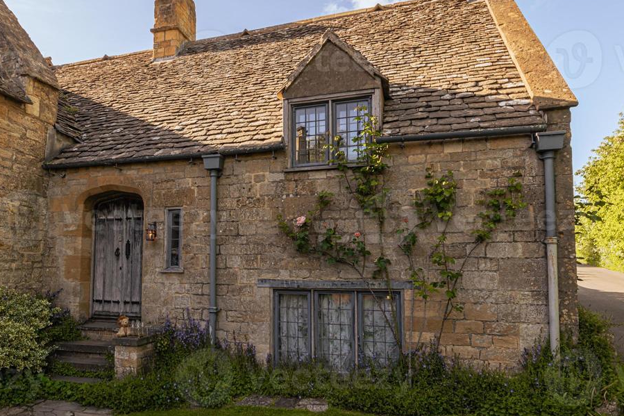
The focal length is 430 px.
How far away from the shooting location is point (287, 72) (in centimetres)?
1062

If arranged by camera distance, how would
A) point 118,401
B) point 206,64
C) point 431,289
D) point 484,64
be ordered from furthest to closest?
1. point 206,64
2. point 484,64
3. point 431,289
4. point 118,401

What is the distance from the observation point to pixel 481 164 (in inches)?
292

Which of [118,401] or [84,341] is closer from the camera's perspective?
[118,401]

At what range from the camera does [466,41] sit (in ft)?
33.6

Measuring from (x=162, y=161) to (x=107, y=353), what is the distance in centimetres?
383

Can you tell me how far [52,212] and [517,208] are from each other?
29.1ft

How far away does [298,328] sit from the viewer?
7.82 meters

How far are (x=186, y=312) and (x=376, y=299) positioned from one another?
3.53m

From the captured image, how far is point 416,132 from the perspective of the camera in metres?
7.59

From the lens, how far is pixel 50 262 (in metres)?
8.60

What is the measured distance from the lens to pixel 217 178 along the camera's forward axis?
8183mm

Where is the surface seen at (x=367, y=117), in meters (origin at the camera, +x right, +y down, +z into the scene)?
(0.92, -1.58, 8.08)

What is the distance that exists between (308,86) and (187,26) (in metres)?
8.01

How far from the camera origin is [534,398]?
6374 millimetres

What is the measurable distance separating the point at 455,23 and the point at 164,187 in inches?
310

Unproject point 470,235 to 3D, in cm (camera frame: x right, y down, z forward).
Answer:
(245, 47, 730)

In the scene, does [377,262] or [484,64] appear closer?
[377,262]

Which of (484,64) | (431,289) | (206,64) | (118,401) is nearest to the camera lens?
(118,401)

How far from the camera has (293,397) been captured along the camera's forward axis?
6760 millimetres

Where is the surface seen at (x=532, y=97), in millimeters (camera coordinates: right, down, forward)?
(3417, -1714, 7621)

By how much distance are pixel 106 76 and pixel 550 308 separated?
1279cm

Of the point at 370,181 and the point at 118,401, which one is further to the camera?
the point at 370,181
